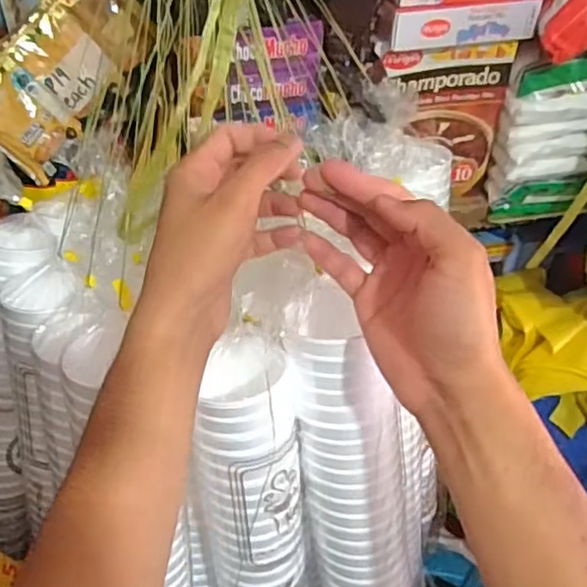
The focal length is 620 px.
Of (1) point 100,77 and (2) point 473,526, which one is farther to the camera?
(1) point 100,77

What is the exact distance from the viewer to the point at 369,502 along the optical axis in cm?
48.3

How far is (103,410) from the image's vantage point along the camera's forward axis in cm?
32.1

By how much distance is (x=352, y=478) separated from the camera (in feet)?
1.556

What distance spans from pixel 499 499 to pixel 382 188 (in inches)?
6.94

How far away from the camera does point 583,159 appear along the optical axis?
737 millimetres

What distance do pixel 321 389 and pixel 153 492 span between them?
0.154 meters

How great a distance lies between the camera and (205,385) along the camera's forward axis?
1.550 feet

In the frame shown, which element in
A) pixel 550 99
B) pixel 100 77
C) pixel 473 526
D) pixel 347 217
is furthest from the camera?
pixel 550 99

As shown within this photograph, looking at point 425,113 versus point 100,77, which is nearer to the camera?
point 100,77

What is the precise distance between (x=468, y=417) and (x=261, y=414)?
0.455ft

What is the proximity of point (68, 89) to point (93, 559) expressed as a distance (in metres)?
0.489

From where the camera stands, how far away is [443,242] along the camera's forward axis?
1.074 ft

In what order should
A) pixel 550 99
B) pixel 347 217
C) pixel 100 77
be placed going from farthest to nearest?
pixel 550 99 > pixel 100 77 > pixel 347 217

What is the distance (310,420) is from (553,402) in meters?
0.489

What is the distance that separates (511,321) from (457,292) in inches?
21.08

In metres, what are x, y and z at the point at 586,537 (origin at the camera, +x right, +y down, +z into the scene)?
(0.141, 0.121, 0.325)

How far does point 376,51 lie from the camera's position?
0.667m

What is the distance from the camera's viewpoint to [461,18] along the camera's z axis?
25.32 inches

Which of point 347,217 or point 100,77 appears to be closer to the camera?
point 347,217

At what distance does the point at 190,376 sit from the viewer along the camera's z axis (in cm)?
34.3

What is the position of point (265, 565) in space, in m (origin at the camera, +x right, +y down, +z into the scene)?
(-0.025, 0.215, 0.487)

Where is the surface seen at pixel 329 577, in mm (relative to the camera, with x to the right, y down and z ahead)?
(27, 252, 554)
